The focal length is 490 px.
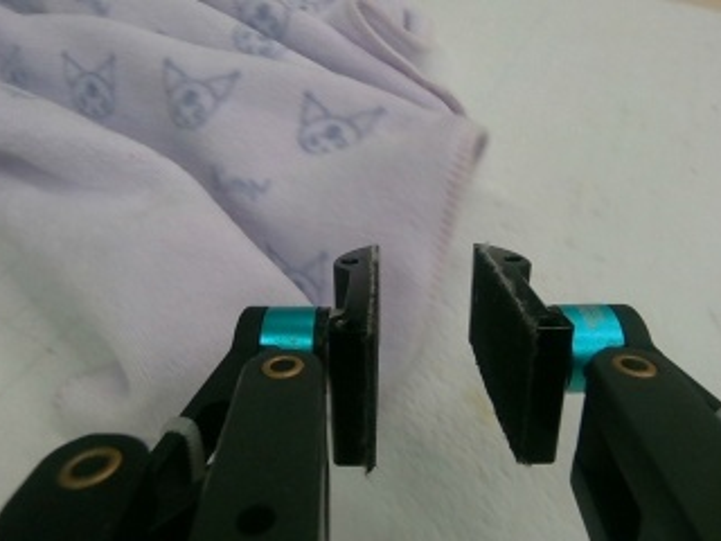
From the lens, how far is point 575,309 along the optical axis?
0.265 feet

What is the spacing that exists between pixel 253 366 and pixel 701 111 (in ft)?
0.84

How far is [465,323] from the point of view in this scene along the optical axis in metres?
0.16

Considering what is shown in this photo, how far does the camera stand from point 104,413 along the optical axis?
0.427 feet

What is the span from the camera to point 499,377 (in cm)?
8.8

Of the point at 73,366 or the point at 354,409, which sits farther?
the point at 73,366

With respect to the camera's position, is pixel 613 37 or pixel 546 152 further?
pixel 613 37

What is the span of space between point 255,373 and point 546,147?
18.7 cm

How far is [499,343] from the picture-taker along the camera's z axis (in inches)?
3.49

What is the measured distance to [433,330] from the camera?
0.16 m

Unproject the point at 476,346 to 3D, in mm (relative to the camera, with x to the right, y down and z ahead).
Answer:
(25, 16, 105)

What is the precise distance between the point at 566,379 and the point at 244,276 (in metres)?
0.09

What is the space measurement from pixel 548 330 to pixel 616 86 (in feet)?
0.72

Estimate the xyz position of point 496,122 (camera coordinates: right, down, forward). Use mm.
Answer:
(63, -68, 223)

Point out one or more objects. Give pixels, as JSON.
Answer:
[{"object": "hem", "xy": [451, 170]}]

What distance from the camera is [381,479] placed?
13.0 centimetres

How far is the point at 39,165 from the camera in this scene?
0.16 m

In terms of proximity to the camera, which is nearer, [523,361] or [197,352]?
[523,361]
